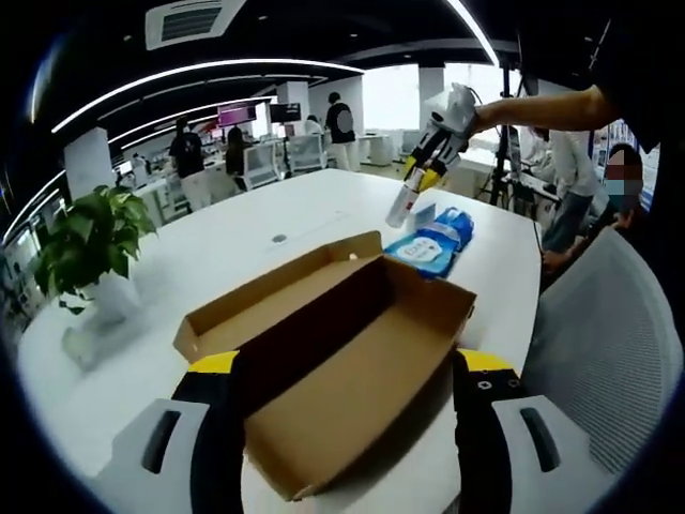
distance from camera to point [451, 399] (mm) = 218
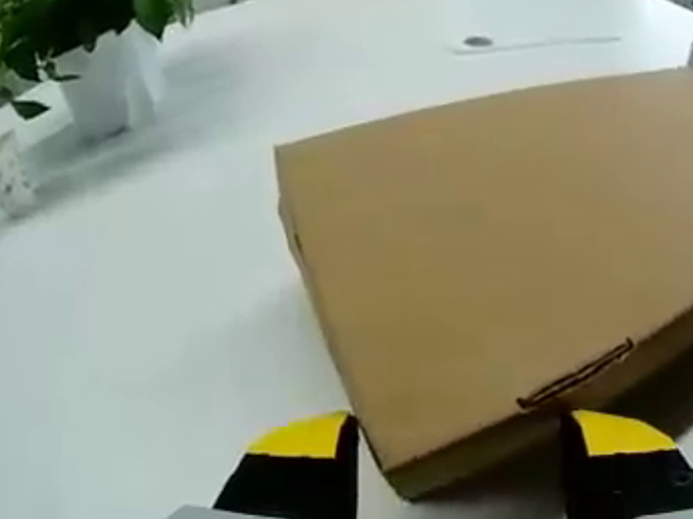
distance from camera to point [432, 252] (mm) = 135
